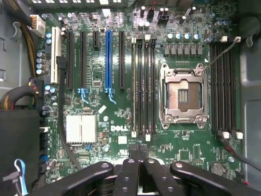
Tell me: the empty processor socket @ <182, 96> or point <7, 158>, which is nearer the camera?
point <7, 158>
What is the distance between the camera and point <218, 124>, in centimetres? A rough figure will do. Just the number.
25
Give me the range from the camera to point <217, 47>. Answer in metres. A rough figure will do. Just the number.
0.25
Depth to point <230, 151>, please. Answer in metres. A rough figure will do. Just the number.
0.22
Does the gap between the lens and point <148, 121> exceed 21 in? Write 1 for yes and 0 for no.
0
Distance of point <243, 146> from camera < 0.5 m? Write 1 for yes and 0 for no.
1
